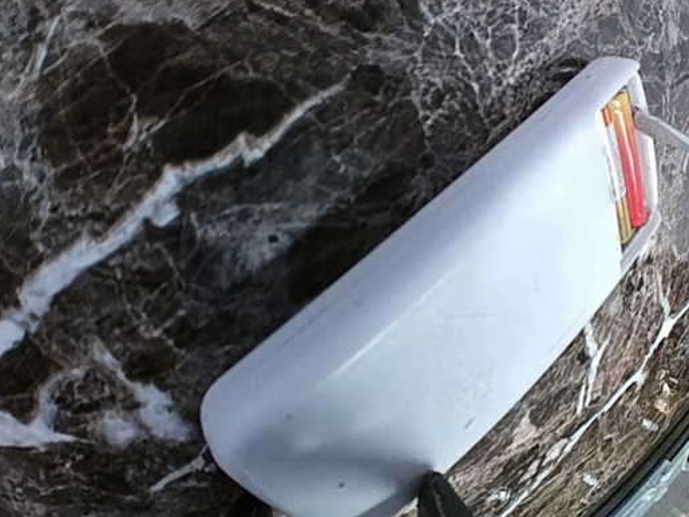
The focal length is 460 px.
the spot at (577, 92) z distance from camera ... 9 cm
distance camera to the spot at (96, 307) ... 7 cm
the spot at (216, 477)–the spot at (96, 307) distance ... 5 cm
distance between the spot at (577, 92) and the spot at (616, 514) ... 30 cm
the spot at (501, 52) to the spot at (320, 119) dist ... 5 cm
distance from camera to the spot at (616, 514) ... 25 cm
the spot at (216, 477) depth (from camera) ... 9 cm
